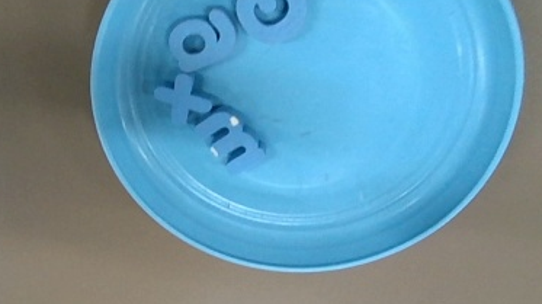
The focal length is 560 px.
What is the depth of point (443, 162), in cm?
28.1
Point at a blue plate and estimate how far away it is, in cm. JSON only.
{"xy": [368, 117], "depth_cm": 28.1}
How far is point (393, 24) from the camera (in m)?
0.258
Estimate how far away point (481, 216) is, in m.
0.310
